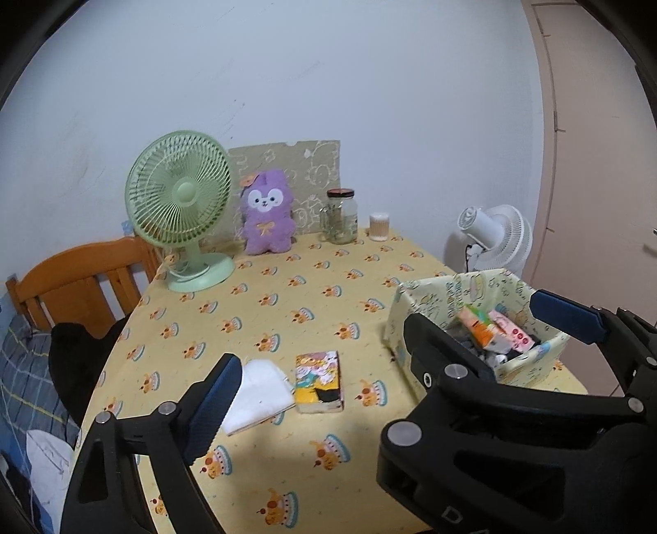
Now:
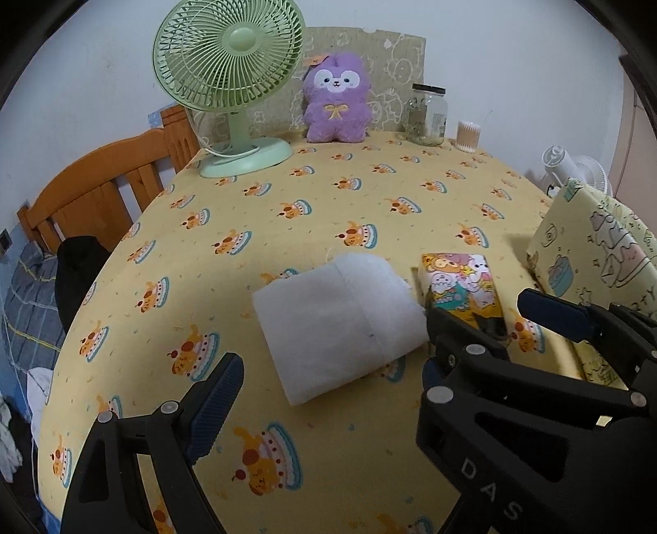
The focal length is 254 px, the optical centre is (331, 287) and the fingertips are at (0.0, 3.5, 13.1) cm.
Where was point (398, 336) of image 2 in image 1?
[273, 402]
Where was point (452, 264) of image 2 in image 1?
[312, 360]
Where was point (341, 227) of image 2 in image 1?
[258, 338]
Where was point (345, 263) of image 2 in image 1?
[249, 367]
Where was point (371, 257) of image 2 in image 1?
[264, 362]
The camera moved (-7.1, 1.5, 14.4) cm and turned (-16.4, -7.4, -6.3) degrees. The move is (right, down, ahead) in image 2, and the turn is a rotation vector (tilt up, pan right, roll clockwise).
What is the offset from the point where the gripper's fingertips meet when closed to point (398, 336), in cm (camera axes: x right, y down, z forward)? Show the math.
Match in image 1: (273, 402)
Lens distortion: too large to triangulate
Depth by eye ≈ 13.0 cm
Right of the camera ≈ 3.6 cm
Down from the camera ≈ 2.6 cm
From the fingertips = (right, down, depth) - fingertips = (3.6, 2.6, 13.0) - (0.0, 3.5, 13.1) = (3.6, -0.9, -0.1) cm
Between the fingers? maybe
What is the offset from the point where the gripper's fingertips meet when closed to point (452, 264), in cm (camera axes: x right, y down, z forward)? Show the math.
Match in image 1: (312, 360)
Lens distortion: too large to triangulate
Depth by eye ≈ 15.7 cm
Right of the camera ≈ 8.2 cm
Down from the camera ≈ -1.6 cm
From the fingertips = (right, down, depth) - fingertips = (8.2, -1.6, 15.7) - (0.0, 3.5, 13.1) = (8.2, -5.1, 2.6) cm
Between the fingers? no
